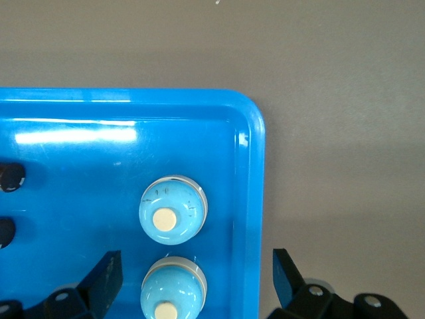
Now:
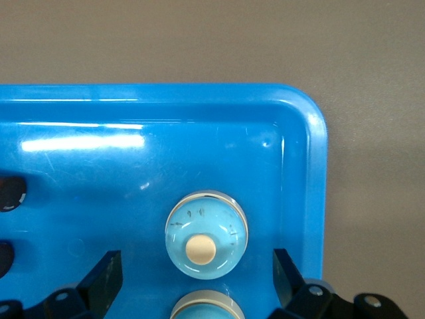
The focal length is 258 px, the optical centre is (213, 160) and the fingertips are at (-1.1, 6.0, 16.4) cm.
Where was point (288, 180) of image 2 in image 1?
[239, 167]
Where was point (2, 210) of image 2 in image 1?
[5, 190]
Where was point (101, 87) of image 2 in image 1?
[87, 90]
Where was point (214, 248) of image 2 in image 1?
[174, 218]
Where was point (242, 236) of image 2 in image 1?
[199, 211]
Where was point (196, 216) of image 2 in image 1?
[162, 194]
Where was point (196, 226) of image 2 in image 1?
[162, 202]
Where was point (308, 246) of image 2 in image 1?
[250, 221]
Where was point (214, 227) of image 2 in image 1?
[175, 203]
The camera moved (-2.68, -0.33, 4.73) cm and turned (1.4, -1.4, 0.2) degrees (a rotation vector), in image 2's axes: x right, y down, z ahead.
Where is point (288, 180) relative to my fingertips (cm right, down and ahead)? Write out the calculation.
Match in image 1: (239, 167)
Lens distortion: small
Without the rotation = (239, 167) rotated by (-1.4, 1.4, -0.2) degrees = (245, 173)
Parallax in x = 245 − 288 = -43 px
Pixels from centre = 245 − 213 = 32 px
Depth = (focal length × move right − pixels from centre × move ahead) / parallax = (258 × (-2.68) − 32 × 4.73) / (-43) = (-691.44 − 151.36) / (-43) = -842.8 / (-43) = 19.6 cm
Right of the camera = (x − centre x) × depth / focal length = (288 − 213) × 19.6 / 258 = 5.7 cm
Down from the camera = (y − centre y) × depth / focal length = (180 − 160) × 19.6 / 258 = 1.5 cm
From the fingertips = (right, down, depth) − fingertips = (5.7, 1.5, 19.6) − (-1.1, 6.0, 16.4) = (6.8, -4.5, 3.2) cm
Would the fingertips close on that exact spot? no
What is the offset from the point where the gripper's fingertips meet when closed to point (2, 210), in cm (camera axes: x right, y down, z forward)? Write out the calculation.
Match in image 1: (5, 190)
Lens distortion: small, but there's too little parallax to triangulate reliably
Depth ≈ 19.9 cm
Right of the camera ≈ -16.5 cm
Down from the camera ≈ 3.9 cm
From the fingertips = (right, down, depth) − fingertips = (-16.5, 3.9, 19.9) − (-1.1, 6.0, 16.4) = (-15.4, -2.1, 3.5) cm
Would the fingertips close on that exact spot? no
